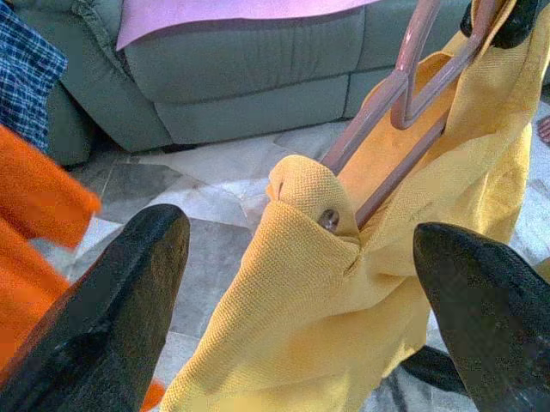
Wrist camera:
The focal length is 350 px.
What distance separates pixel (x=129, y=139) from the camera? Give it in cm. around 101.1cm
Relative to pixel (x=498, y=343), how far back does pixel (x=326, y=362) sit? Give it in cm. around 9.5cm
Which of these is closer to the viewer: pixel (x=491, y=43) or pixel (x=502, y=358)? pixel (x=502, y=358)
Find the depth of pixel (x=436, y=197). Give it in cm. around 15.3cm
